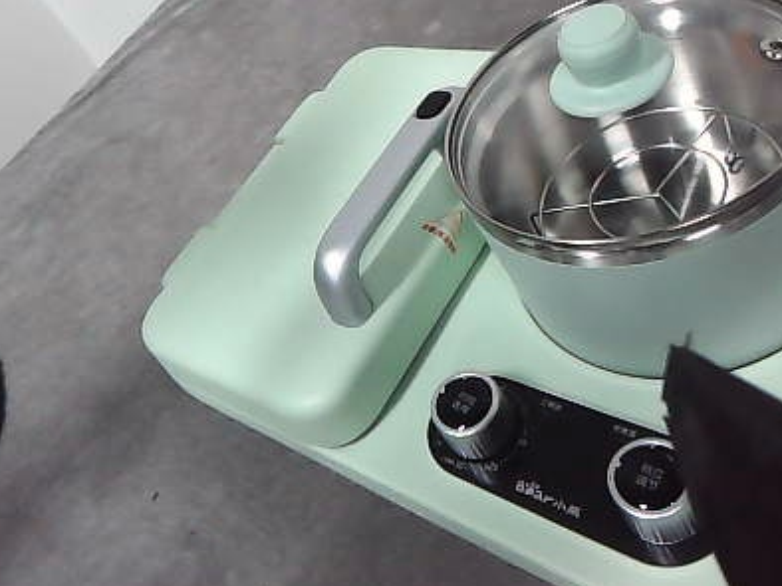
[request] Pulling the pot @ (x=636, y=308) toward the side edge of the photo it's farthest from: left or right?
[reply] left
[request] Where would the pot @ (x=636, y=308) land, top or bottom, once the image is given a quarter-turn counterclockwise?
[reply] top
